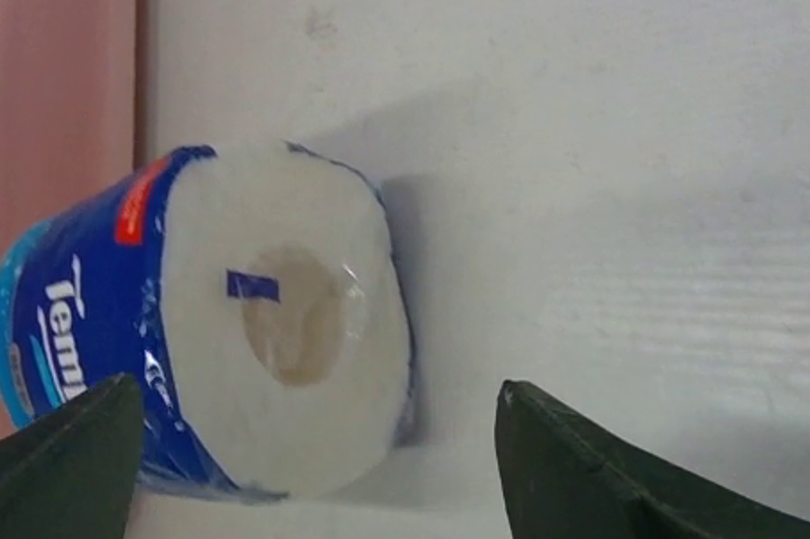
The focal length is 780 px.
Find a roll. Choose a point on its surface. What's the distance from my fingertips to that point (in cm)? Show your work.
Where the fingertips would meet: pixel (317, 394), depth ≈ 14.9 cm
Roll: pixel (204, 282), depth ≈ 20.4 cm
Forward = object depth − fingertip depth = 20.4 − 14.9 = 5.5 cm
Right of the fingertips ≈ -3.1 cm
Down from the fingertips ≈ -2.2 cm
Total distance = √(forward² + right² + down²) = √(5.5² + (-3.1)² + (-2.2)²) = 6.7 cm
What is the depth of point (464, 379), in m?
0.24
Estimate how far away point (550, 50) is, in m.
0.23
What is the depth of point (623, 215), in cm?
21.1
